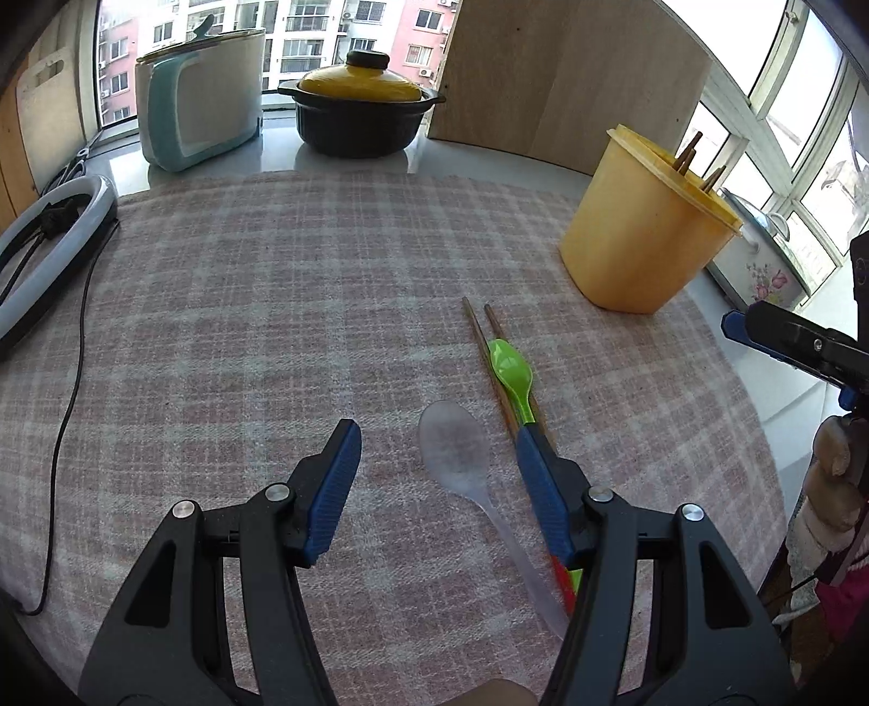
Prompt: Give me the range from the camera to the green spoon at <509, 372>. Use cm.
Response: Somewhere near 19.6 cm.

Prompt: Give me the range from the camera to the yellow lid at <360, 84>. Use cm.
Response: Somewhere near 26.4 cm.

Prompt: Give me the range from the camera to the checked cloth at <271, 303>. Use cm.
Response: Somewhere near 19.1 cm.

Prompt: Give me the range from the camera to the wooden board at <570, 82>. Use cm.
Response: Somewhere near 37.7 cm.

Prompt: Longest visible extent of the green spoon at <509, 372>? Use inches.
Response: Looks like 2.1 in.

